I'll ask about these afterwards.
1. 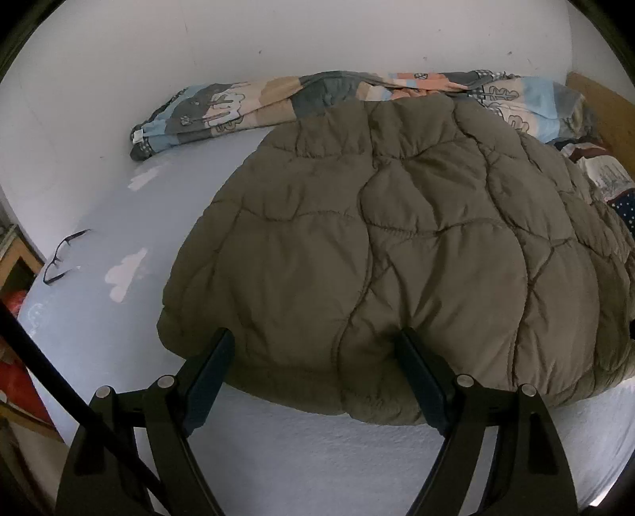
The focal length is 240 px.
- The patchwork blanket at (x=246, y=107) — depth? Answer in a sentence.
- The z-distance from the camera to the patchwork blanket at (x=246, y=107) is 57.9 centimeters.
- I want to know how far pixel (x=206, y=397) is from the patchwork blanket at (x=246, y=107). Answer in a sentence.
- The 3D distance between pixel (x=206, y=397) and the patchwork blanket at (x=246, y=107) comes to 73.0 centimeters.
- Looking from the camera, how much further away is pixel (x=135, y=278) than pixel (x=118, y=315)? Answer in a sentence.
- Along the optical axis, pixel (x=135, y=278) lies beyond pixel (x=118, y=315) by 3.8 centimeters.
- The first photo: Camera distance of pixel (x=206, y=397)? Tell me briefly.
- Along the camera's viewing axis, pixel (x=206, y=397) is 7.5 centimeters out.
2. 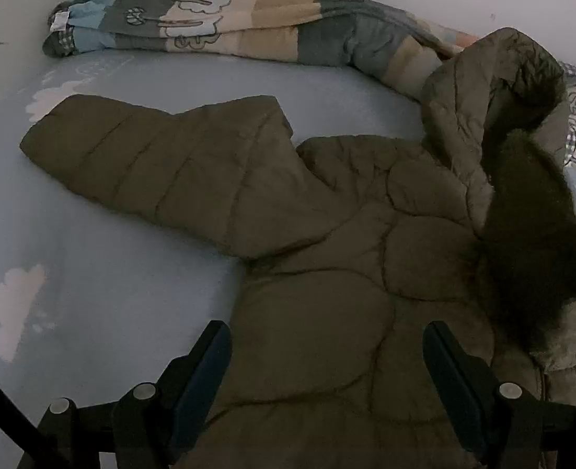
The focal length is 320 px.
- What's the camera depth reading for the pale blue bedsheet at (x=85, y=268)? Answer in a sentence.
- Along the camera's viewing axis, the pale blue bedsheet at (x=85, y=268) is 25.3 centimeters out.
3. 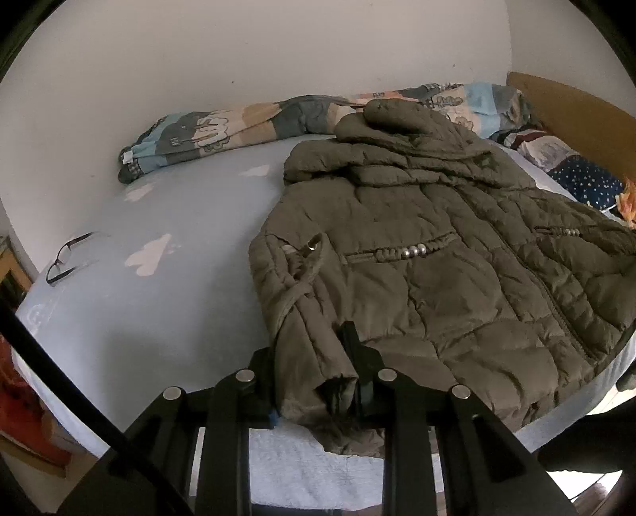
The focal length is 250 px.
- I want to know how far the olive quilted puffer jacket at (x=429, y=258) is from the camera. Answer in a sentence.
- Along the camera's viewing axis, the olive quilted puffer jacket at (x=429, y=258) is 20.7 centimeters out.
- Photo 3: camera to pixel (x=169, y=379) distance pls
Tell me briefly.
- Measured from the camera, pixel (x=169, y=379) is 17.6 centimeters away.
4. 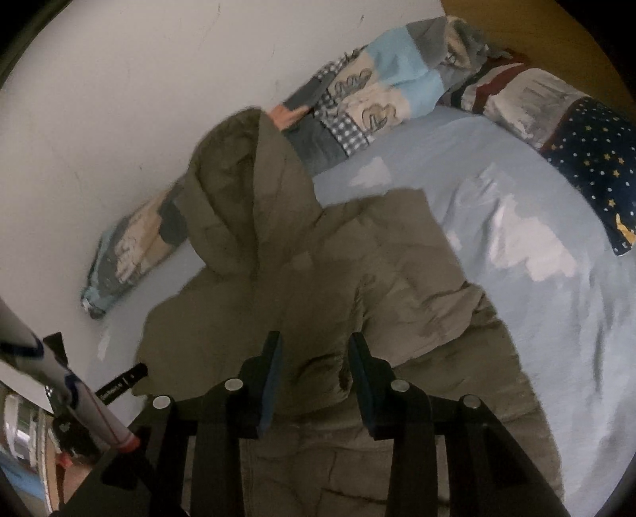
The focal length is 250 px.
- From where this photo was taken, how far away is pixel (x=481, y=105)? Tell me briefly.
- The image puts pixel (x=481, y=105) at a depth of 36.9 centimeters.
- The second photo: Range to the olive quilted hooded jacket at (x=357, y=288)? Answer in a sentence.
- Looking through the camera, the olive quilted hooded jacket at (x=357, y=288) is about 23.1 centimeters away.
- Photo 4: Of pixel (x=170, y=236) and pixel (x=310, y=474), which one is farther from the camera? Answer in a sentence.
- Comparing pixel (x=170, y=236) and pixel (x=310, y=474), the more distant object is pixel (x=170, y=236).
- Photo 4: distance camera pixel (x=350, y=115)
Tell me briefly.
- Along the camera's viewing axis, pixel (x=350, y=115) is 44.8 centimeters out.
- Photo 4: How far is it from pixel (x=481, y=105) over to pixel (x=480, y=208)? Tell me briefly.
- The distance of pixel (x=481, y=105) from pixel (x=480, y=208) is about 38.0 centimeters.
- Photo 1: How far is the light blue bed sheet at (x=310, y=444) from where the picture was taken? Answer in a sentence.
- The light blue bed sheet at (x=310, y=444) has a depth from the camera of 14.1 centimeters.
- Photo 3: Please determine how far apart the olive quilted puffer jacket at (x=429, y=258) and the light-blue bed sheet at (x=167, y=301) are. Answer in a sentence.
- As the crow flies, the olive quilted puffer jacket at (x=429, y=258) to the light-blue bed sheet at (x=167, y=301) is 28.3 centimeters.
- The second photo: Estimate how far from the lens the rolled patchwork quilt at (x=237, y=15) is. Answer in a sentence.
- The depth of the rolled patchwork quilt at (x=237, y=15) is 50.1 centimeters.
